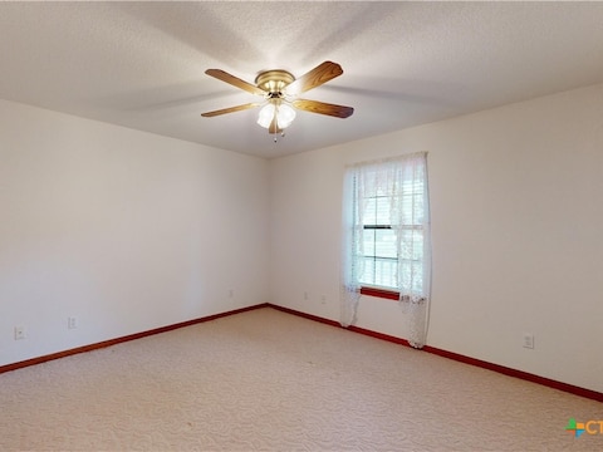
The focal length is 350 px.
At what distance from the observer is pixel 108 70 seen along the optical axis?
2.27m

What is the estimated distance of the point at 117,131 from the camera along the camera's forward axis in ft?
11.5

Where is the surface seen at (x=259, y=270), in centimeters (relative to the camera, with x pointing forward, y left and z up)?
(521, 65, -67)

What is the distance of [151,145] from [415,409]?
11.7 feet

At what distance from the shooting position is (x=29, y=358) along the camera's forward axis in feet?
9.42

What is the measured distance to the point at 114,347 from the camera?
3.40 meters

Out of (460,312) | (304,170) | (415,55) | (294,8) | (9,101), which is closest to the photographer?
(294,8)

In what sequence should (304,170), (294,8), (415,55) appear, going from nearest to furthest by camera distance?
(294,8) < (415,55) < (304,170)

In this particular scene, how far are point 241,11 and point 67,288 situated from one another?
9.65 ft

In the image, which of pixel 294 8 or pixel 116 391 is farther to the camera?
pixel 116 391

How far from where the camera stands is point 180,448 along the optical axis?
1.96 m

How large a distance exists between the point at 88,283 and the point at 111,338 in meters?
0.64

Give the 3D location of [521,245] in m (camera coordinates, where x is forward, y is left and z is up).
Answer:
(3.23, -1.85, -0.17)

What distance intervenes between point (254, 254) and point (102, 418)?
3.13m

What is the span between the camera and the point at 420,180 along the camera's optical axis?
380 cm

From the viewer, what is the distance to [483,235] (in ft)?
11.3

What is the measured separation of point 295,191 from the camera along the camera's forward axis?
499 centimetres

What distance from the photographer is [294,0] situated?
1688mm

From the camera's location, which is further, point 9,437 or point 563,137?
point 563,137

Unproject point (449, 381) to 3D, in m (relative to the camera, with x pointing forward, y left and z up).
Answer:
(3.05, -1.19, -1.28)

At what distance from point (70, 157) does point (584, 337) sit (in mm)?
4620

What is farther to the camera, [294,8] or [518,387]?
[518,387]

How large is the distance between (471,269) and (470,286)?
0.54 feet
